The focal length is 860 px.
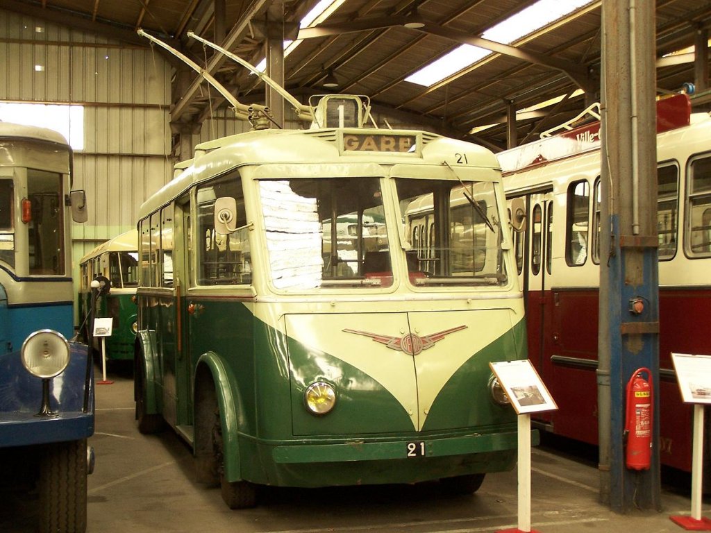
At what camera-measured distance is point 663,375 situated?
7.01m

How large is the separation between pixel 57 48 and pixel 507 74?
43.8 feet

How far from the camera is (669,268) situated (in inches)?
275

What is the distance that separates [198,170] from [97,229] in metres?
20.3

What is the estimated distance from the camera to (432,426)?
5.63 metres

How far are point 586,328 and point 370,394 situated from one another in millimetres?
3074

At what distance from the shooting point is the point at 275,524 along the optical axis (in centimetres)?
598

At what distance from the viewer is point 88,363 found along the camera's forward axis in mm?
5336

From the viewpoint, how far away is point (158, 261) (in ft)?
28.9

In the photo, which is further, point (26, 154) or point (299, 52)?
point (299, 52)

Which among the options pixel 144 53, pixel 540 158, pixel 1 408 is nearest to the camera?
pixel 1 408

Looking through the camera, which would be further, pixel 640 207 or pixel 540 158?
pixel 540 158

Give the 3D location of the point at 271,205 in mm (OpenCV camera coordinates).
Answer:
(-580, -421, 5953)

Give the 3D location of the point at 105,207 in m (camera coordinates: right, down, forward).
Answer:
(-7.69, -1.80, 26.38)

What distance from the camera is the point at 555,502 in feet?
21.6

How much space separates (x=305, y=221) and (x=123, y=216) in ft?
71.5

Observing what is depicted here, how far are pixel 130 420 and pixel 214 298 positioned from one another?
200 inches

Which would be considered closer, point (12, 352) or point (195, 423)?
point (12, 352)

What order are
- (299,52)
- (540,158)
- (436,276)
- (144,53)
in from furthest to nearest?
(144,53), (299,52), (540,158), (436,276)

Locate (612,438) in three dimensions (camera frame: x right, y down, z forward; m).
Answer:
(1.88, 1.26, 6.29)

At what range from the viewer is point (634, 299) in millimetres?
6297

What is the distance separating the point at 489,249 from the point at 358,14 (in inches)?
556

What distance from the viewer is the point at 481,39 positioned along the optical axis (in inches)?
752
